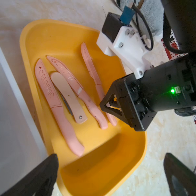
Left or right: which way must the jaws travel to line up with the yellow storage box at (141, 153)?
right
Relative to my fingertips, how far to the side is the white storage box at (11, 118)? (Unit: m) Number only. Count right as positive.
-0.137
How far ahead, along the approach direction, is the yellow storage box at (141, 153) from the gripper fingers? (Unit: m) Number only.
0.070
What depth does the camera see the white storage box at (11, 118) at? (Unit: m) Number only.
0.152
